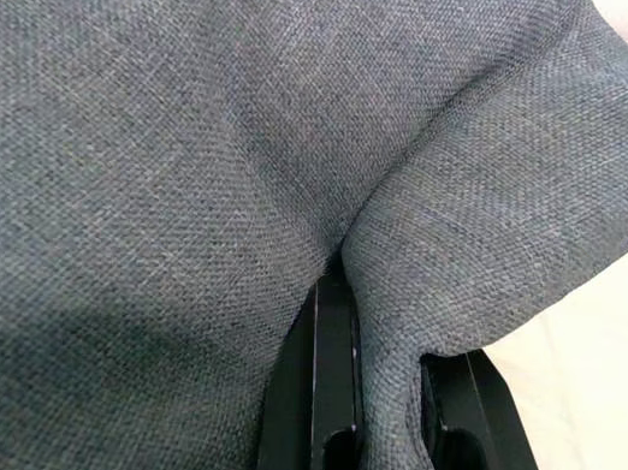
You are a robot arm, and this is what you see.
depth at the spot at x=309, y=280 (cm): 8.5
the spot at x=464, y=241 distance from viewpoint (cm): 7.0
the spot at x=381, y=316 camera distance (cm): 7.1
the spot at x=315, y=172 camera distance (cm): 8.5
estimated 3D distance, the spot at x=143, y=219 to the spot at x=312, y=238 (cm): 3.1
